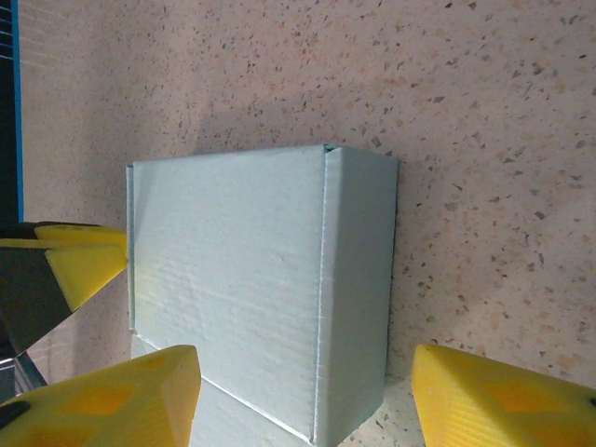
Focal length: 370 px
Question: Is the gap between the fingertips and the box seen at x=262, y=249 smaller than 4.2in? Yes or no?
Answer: Yes.

